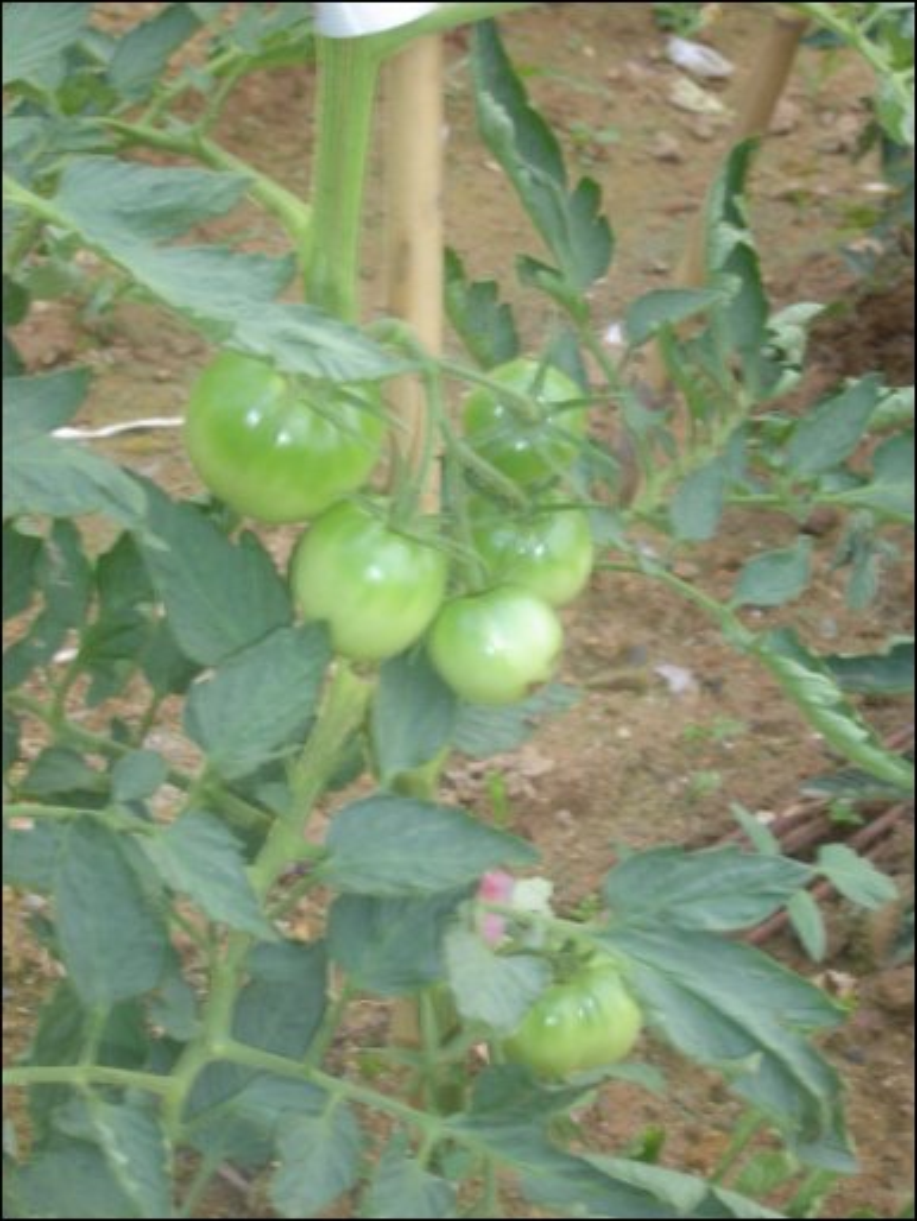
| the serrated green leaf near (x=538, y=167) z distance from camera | 120.7 centimeters |
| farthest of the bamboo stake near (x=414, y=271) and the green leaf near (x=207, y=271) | the bamboo stake |
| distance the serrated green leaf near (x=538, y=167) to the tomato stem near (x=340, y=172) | 14.7 centimeters |
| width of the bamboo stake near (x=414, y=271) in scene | 1.9 centimeters |
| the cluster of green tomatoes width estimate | 14.5 centimeters |
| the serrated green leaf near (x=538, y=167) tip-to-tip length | 10.5 centimeters |
